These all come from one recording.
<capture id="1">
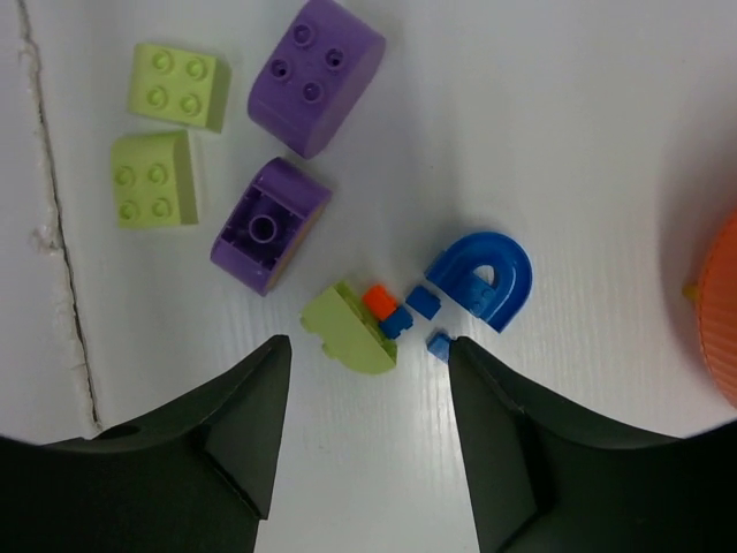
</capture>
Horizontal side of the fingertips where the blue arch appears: right
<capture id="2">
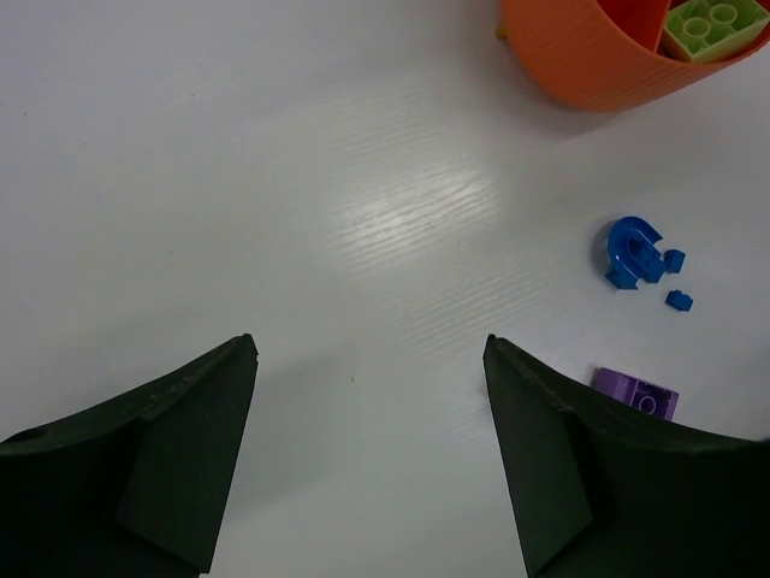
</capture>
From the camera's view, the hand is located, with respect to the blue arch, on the left.
